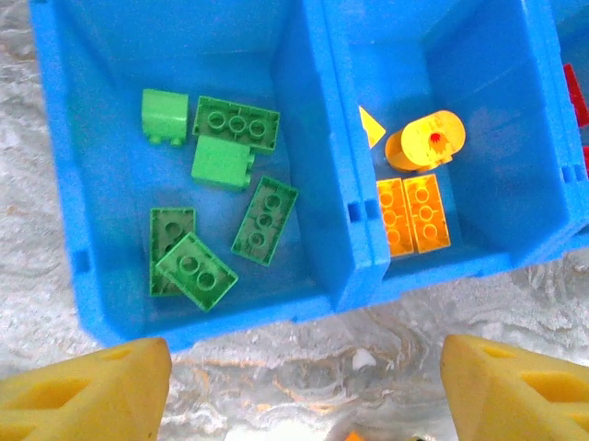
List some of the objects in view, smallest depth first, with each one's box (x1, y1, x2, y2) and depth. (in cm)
green toy brick: [156, 232, 238, 311]; 25.2 cm
green toy brick: [142, 89, 189, 146]; 26.2 cm
green toy brick: [191, 135, 255, 191]; 26.6 cm
green toy brick: [150, 208, 196, 297]; 27.1 cm
blue plastic bin: [30, 0, 589, 349]; 28.0 cm
green toy brick: [232, 176, 299, 266]; 28.8 cm
green toy brick: [193, 96, 280, 154]; 29.2 cm
orange toy brick: [359, 107, 386, 149]; 29.4 cm
orange toy brick: [377, 178, 414, 256]; 30.5 cm
yellow cylindrical toy block: [386, 110, 466, 172]; 30.5 cm
orange toy brick: [403, 175, 451, 253]; 31.1 cm

